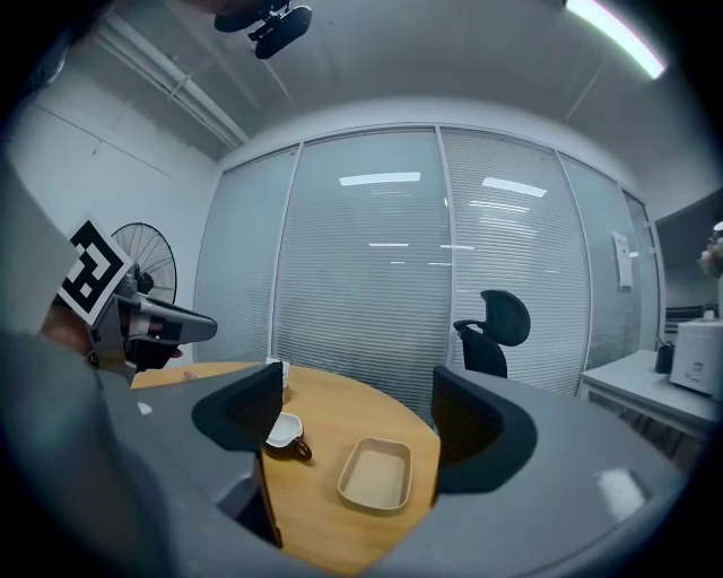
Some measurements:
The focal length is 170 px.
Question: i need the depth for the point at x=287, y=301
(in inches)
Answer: I'd estimate 39.9 inches.

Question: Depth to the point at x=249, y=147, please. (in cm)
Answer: Around 127.5 centimeters.

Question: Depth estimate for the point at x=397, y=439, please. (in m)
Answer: The camera is 0.328 meters from the point at x=397, y=439.

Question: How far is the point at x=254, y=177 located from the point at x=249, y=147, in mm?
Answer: Estimated: 549 millimeters.

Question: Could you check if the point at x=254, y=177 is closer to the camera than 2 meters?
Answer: Yep.

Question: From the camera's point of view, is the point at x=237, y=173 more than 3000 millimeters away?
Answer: Nope.

